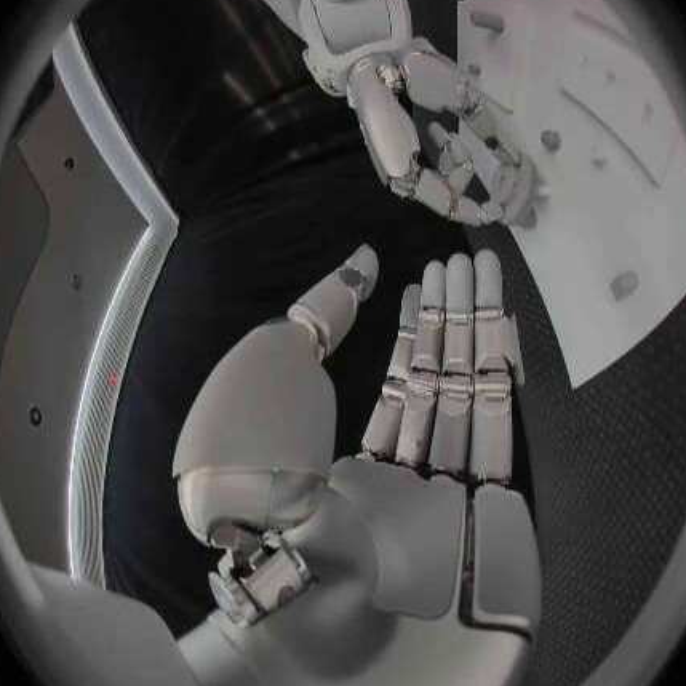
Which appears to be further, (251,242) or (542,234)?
(251,242)

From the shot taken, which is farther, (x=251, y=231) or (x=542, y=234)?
(x=251, y=231)

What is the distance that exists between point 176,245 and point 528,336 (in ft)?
6.773

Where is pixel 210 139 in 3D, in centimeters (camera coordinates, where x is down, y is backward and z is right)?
(-99.3, -98.7, -83.5)

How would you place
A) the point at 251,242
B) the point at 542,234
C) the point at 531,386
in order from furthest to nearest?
the point at 251,242
the point at 531,386
the point at 542,234

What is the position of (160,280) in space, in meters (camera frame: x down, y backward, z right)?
(-0.352, -1.265, -1.341)

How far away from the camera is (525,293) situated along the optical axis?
0.770 feet

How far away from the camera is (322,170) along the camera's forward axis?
119.4cm

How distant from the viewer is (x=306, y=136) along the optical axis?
1058 millimetres

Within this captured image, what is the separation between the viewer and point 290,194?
1.183 meters

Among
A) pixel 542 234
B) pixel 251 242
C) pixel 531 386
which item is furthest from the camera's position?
pixel 251 242

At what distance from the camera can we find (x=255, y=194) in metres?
1.323

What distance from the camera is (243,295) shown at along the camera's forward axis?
36.92 inches

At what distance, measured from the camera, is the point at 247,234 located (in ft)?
3.733

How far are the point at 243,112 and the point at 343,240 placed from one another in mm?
882

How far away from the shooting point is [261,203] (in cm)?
123.8

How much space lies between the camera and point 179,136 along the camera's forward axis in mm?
910

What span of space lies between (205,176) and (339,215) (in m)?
1.072

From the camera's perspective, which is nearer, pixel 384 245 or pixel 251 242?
pixel 384 245

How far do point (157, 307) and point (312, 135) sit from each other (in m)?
1.305

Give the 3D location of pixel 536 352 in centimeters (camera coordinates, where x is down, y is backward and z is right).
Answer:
(1.2, -22.3, 25.5)

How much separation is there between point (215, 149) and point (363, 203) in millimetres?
1025

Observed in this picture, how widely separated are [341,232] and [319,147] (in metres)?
0.599
